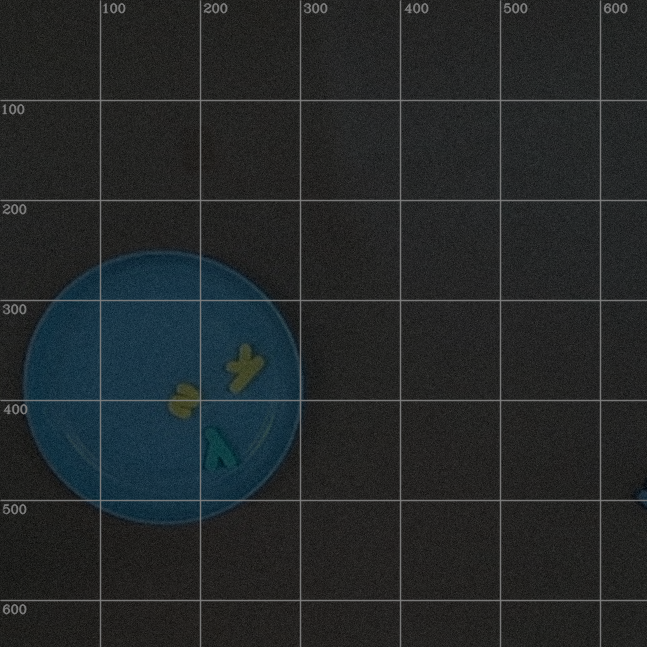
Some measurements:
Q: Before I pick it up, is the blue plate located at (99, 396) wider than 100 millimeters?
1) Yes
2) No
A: 1
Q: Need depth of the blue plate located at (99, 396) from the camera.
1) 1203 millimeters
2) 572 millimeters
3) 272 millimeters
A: 2
